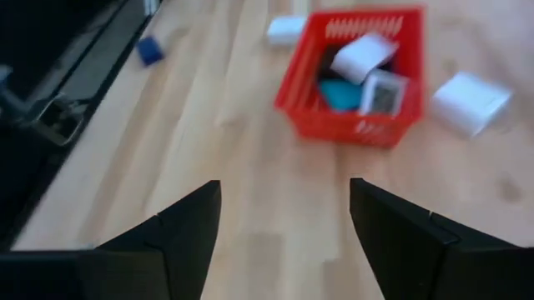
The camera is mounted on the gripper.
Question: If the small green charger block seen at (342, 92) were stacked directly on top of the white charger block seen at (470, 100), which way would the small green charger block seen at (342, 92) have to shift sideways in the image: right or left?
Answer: Right

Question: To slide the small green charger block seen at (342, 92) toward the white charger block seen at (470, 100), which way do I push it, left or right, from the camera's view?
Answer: Right

